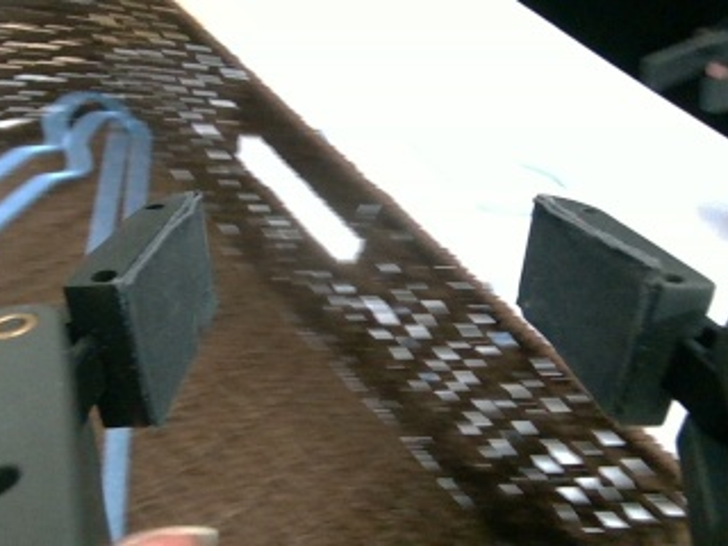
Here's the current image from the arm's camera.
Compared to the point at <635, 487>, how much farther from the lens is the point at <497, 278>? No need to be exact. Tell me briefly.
Estimated 0.18 m.
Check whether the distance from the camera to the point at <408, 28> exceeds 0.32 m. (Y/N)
Y
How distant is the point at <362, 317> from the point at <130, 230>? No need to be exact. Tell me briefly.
Approximately 0.15 m.
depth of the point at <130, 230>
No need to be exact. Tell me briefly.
Looks like 0.09 m.
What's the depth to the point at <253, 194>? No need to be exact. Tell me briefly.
0.25 m.
